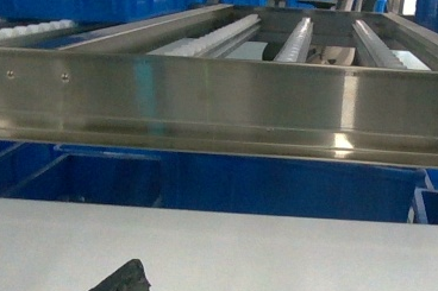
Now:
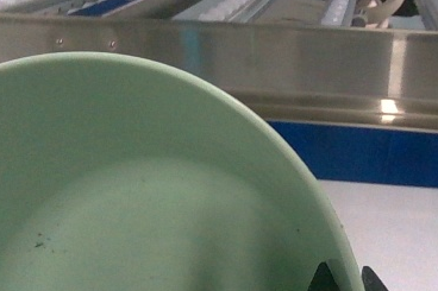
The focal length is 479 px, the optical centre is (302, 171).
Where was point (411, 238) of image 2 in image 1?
[363, 268]
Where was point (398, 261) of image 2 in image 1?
[351, 290]
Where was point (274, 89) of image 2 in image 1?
[227, 122]
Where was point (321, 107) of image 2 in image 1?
[274, 140]
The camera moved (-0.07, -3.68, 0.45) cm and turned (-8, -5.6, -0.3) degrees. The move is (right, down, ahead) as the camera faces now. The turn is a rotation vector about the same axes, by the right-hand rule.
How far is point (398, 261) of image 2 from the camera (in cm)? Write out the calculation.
Match in image 1: (351, 290)
Lens distortion: small
Without the rotation = (351, 290) rotated by (8, 5.6, 0.3) degrees = (397, 222)
Shift in y = 222 − 261 = -39 px
Pixels from centre = 222 − 171 = 51 px
Depth = (focal length × move down − pixels from centre × move ahead) / shift = (479 × (-3.68) − 51 × 0.45) / (-39) = (-1762.72 − 22.95) / (-39) = -1785.67 / (-39) = 45.8 cm
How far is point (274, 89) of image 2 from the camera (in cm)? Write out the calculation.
Match in image 1: (227, 122)
Lens distortion: small
Without the rotation = (227, 122) rotated by (8, 5.6, 0.3) degrees = (274, 54)
Shift in y = 54 − 89 = -35 px
Pixels from centre = 54 − 171 = -117 px
Depth = (focal length × move down − pixels from centre × move ahead) / shift = (479 × (-3.68) − (-117) × 0.45) / (-35) = (-1762.72 − (-52.65)) / (-35) = -1710.07 / (-35) = 48.9 cm
